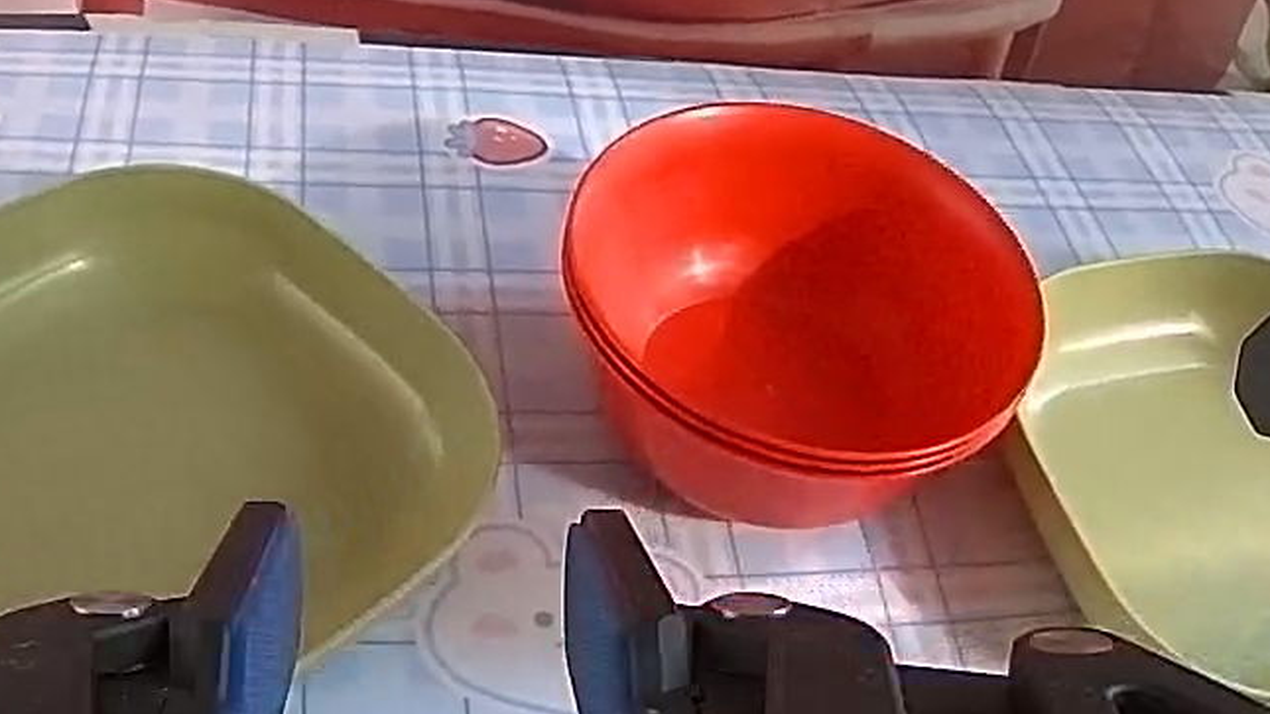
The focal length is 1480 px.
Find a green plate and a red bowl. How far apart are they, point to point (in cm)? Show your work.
Green plate: pixel (52, 400), depth ≈ 35.7 cm
Red bowl: pixel (827, 301), depth ≈ 39.5 cm
Offset in the image plane ≈ 20.5 cm
Depth offset = 39.5 - 35.7 = 3.8 cm
Straight-line distance = √(offset in the image plane² + depth offset²) = √(20.5² + 3.8²) = 20.8 cm
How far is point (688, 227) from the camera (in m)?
0.392
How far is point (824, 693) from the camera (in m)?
0.088
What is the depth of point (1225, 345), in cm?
40.1
